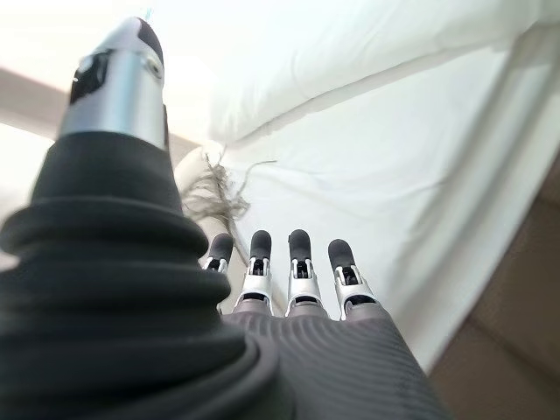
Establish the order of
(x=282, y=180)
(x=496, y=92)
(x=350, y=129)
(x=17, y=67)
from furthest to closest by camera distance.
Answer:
1. (x=17, y=67)
2. (x=282, y=180)
3. (x=350, y=129)
4. (x=496, y=92)

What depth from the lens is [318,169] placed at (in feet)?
1.972

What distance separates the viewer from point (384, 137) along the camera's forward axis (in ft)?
1.527

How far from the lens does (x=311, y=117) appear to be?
0.690m

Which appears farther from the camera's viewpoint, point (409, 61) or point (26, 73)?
point (26, 73)

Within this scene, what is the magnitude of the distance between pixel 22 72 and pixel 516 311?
351.3cm

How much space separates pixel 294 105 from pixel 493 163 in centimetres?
44.5

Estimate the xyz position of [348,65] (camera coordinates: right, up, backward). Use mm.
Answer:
(160, 236, -508)

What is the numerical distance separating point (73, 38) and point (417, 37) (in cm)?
298.6

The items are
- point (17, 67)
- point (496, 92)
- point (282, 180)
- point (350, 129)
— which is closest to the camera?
point (496, 92)

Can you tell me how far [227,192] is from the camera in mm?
1093

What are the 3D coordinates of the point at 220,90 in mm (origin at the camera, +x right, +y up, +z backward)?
(-164, 410, -1089)

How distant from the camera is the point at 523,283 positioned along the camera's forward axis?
38.5 cm

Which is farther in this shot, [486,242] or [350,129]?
[350,129]

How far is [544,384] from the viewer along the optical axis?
33.9 cm

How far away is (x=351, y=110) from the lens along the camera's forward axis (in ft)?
1.830

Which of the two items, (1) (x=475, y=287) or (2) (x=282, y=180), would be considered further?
(2) (x=282, y=180)

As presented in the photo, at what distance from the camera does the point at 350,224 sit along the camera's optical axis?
46.9 centimetres

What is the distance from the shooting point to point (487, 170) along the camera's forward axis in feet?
1.236

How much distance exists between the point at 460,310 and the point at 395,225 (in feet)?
0.542

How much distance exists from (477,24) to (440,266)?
0.321 m

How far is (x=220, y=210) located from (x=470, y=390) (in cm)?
77.6

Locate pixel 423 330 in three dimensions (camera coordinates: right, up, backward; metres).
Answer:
(0.246, -0.207, -0.424)
